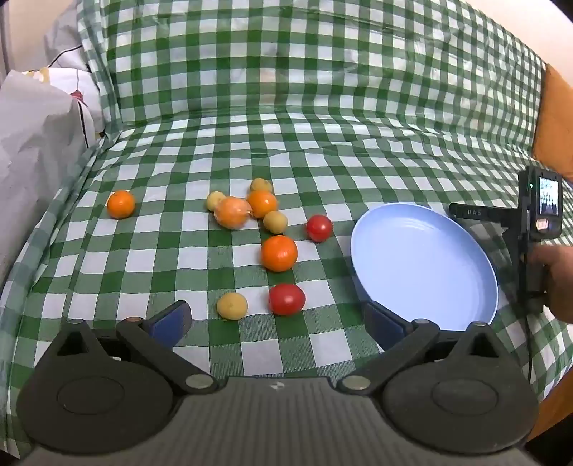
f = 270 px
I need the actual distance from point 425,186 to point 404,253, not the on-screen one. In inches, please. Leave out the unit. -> 7.2
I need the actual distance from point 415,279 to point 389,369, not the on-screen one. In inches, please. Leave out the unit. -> 9.9
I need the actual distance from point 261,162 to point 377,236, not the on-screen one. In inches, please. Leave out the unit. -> 8.3
